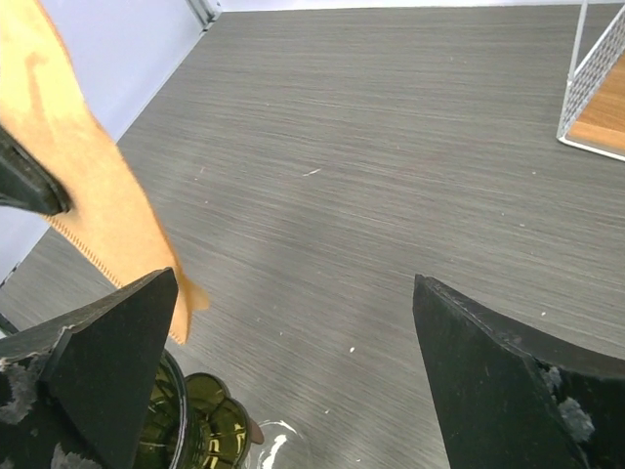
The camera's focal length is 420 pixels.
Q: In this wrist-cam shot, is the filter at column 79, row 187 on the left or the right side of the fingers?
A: left
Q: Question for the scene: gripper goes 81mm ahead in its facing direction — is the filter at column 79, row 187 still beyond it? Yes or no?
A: no
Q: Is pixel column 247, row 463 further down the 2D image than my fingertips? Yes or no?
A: yes
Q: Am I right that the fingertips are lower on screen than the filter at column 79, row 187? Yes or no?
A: yes
